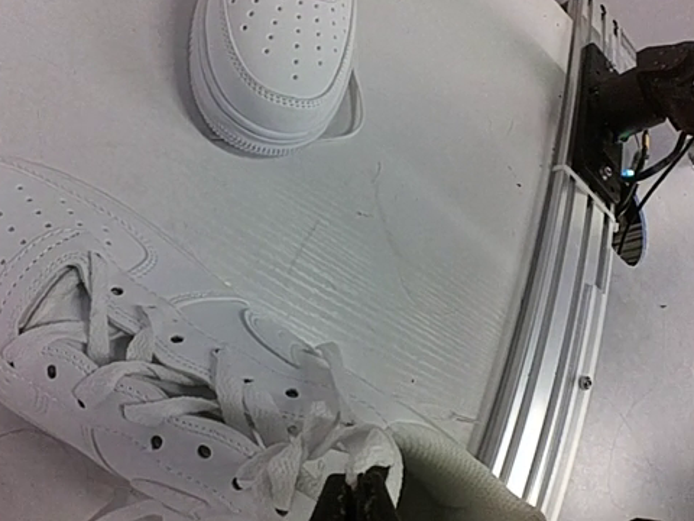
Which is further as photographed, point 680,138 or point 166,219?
point 680,138

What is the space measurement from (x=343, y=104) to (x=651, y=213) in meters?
0.40

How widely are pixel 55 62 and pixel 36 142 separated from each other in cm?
4.5

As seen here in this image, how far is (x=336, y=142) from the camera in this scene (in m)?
0.29

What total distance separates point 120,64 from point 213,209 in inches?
3.68

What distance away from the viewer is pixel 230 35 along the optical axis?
0.21 metres

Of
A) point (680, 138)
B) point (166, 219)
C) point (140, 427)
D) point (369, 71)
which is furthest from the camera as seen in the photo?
point (680, 138)

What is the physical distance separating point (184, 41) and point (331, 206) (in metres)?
0.13

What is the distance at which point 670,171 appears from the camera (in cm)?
54.2

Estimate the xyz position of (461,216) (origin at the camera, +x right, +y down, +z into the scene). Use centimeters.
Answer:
(7.9, -3.0, 33.2)

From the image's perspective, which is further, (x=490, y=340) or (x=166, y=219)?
(x=490, y=340)

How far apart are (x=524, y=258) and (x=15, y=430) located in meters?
0.35

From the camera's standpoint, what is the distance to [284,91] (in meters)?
0.22

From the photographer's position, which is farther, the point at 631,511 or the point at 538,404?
the point at 631,511

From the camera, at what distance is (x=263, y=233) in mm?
254

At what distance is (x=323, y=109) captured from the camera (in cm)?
23.7

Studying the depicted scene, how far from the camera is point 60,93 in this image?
20.8 cm

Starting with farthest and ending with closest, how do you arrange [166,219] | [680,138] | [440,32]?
[680,138], [440,32], [166,219]

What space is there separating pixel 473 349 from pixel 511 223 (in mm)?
105

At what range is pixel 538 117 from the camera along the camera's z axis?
0.41 metres

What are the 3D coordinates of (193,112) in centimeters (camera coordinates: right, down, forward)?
(-8.2, -7.8, 24.4)

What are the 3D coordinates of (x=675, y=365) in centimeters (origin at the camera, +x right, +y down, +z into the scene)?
(36.8, 12.2, 46.1)

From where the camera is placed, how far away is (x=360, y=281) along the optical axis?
28.0 cm
